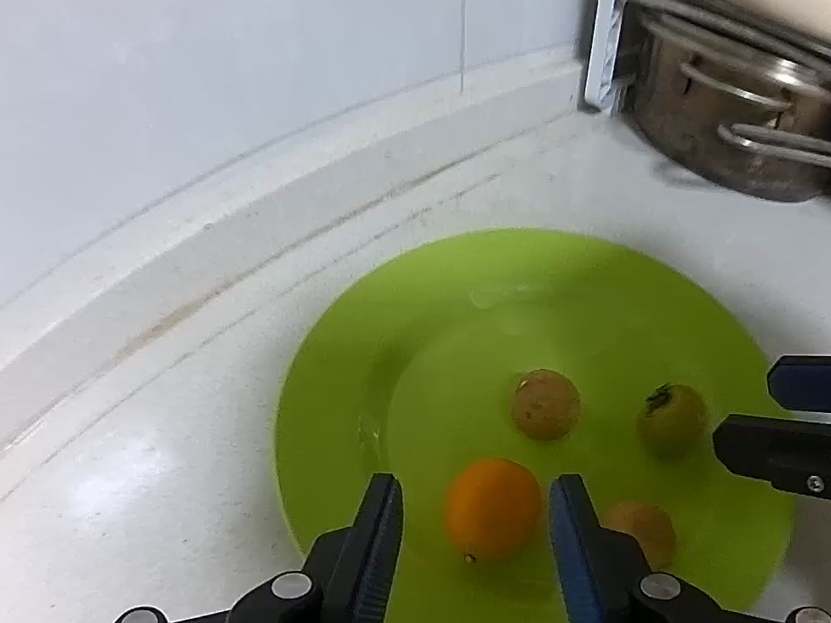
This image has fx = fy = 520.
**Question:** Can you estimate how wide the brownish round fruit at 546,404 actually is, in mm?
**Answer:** 28 millimetres

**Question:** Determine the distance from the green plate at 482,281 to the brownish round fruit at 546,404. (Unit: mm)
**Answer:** 87 millimetres

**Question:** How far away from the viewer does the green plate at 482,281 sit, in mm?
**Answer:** 262 millimetres

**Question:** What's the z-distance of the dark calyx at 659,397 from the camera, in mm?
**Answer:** 203 millimetres

